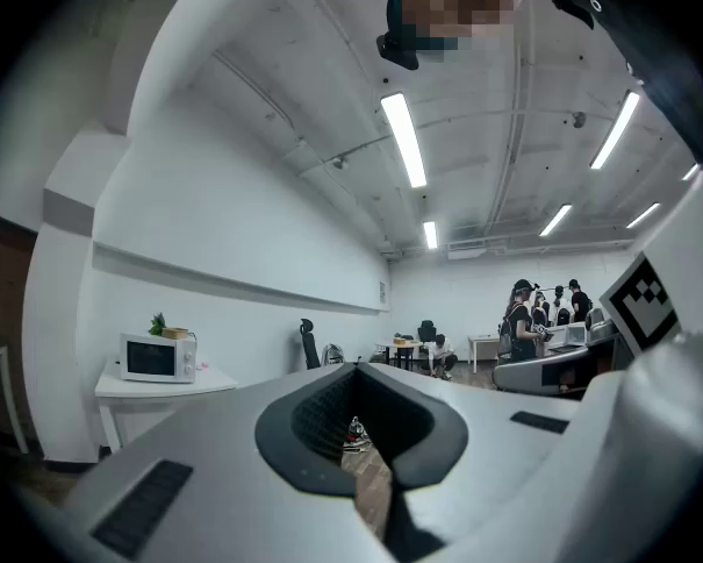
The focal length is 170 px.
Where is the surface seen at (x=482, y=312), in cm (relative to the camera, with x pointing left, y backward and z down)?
(-359.3, -410.8, 85.5)

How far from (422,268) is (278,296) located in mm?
4375

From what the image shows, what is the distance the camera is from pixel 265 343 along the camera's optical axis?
1.746 metres

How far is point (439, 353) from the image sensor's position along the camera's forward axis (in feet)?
10.358

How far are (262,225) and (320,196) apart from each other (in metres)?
1.294

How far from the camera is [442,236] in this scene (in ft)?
14.304

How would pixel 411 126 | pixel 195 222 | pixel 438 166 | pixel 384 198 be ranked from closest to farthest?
pixel 195 222 < pixel 411 126 < pixel 438 166 < pixel 384 198

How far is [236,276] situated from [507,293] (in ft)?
19.166

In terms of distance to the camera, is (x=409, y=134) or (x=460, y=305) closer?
(x=409, y=134)

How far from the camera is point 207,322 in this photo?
1.234 meters

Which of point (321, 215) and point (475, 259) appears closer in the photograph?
point (321, 215)

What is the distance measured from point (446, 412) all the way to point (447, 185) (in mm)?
3576

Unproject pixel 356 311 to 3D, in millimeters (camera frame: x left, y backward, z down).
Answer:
(-97, -3669, 628)

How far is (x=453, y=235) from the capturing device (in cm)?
422.2

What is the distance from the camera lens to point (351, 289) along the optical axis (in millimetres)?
3284

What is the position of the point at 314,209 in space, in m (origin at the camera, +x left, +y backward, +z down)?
(0.549, -2.447, -1.055)

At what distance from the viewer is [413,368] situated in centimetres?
408.1

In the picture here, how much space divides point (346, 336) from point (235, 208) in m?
2.724

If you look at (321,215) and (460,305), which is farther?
(460,305)

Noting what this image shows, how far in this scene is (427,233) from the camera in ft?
10.426

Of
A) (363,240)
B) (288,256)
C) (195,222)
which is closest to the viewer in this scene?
(195,222)

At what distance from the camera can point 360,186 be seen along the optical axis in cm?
271.4

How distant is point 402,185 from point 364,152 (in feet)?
2.978
